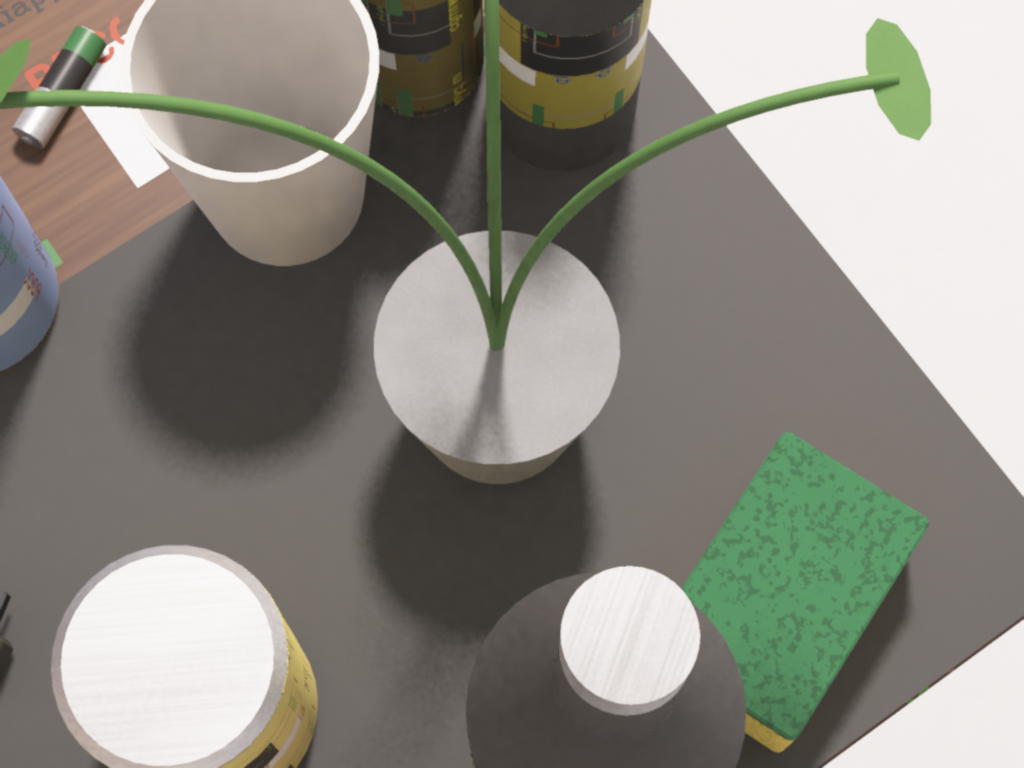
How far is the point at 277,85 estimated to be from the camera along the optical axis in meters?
0.764

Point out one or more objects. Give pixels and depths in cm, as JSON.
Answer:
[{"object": "can", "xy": [182, 666], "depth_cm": 62.0}, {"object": "sponge", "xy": [800, 580], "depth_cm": 69.9}]

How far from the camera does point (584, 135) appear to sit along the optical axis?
2.488ft

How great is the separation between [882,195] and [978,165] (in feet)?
0.262

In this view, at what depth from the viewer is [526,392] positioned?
682 millimetres

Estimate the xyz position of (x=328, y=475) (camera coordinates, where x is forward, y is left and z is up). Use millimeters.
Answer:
(752, 69, -34)

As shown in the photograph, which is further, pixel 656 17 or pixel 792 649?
pixel 656 17

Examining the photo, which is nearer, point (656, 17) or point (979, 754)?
point (979, 754)

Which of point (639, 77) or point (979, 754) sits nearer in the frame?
point (639, 77)

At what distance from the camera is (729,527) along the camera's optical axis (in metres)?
0.704

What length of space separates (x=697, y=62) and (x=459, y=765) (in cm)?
95.1

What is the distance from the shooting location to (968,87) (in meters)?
1.565

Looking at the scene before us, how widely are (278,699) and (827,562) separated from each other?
0.667 feet

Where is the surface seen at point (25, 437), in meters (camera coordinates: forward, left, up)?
(0.756, 0.184, -0.020)

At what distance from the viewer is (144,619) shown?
624 mm

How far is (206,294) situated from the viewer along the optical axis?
2.536ft

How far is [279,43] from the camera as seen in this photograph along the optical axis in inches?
29.04
